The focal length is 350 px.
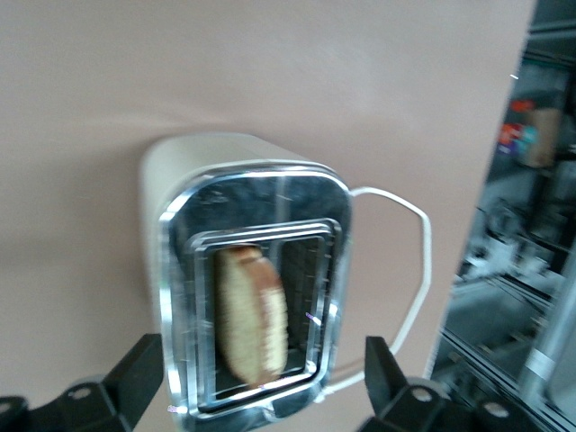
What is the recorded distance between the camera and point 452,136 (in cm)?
54.2

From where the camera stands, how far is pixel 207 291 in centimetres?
24.7

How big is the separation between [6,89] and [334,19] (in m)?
0.336

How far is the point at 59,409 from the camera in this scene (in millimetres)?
98

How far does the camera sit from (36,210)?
33.9 centimetres

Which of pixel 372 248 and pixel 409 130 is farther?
pixel 372 248

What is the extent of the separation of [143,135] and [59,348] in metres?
0.263

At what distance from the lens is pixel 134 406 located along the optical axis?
12.2 cm

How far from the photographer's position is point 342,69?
42.7 cm

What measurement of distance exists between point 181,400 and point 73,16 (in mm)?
338

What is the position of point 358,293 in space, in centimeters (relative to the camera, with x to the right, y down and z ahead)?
(11.3, 12.6, 57.6)

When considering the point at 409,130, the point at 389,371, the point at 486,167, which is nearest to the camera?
the point at 389,371

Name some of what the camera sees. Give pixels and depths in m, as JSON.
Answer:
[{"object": "toaster", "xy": [179, 172], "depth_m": 0.239}, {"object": "bread", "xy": [251, 314], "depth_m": 0.234}]

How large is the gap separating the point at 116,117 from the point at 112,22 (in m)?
0.084

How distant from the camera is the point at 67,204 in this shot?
349 mm

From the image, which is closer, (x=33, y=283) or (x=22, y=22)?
(x=22, y=22)

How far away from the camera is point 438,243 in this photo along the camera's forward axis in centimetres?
61.7

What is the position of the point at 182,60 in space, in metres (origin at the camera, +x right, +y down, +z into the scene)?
(-0.109, -0.158, 0.349)
